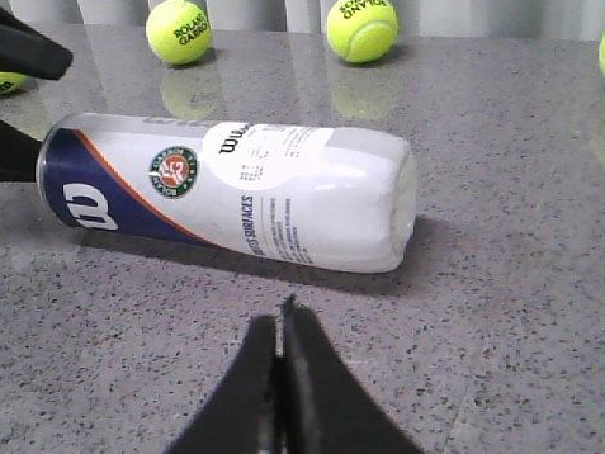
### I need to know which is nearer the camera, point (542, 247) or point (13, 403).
point (13, 403)

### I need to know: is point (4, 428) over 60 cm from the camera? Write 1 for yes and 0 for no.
0

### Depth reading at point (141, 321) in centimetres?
32.0 cm

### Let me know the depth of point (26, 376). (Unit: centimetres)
29.7 cm

